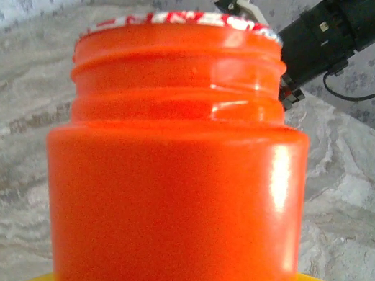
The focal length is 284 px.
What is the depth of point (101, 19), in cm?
60.4
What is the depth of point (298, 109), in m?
0.56
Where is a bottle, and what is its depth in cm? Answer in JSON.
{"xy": [176, 216], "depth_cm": 4.5}
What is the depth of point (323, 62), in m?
0.25
